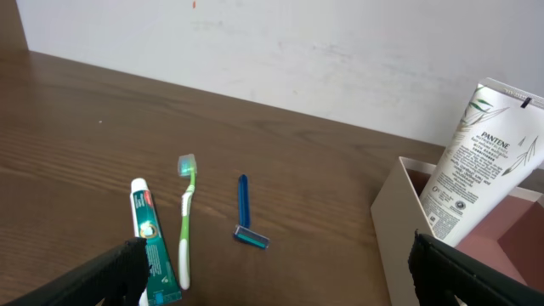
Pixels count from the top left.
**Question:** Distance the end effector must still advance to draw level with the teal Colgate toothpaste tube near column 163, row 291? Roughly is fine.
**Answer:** Looks like 3 inches.

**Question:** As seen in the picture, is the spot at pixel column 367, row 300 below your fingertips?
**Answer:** Yes.

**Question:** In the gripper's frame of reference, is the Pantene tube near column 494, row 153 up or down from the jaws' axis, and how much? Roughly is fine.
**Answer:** The TCP, moving up or down in the end effector's frame to center on the Pantene tube near column 494, row 153, needs to go 1 inch down.

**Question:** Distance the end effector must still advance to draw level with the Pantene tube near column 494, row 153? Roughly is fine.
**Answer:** Looks like 5 inches.

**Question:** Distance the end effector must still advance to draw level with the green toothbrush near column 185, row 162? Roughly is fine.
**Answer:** Looks like 10 inches.

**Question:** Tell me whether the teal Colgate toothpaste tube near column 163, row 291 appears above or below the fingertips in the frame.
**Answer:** The teal Colgate toothpaste tube near column 163, row 291 appears below the fingertips in the frame.

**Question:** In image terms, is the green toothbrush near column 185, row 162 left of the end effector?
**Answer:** Yes.

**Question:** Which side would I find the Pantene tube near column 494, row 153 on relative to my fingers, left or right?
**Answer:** Right.

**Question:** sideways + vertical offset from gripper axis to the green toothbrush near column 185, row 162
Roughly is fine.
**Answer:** Shift 5 inches to the left and 4 inches down.

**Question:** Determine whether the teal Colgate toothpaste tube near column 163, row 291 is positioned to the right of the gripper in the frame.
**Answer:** No.

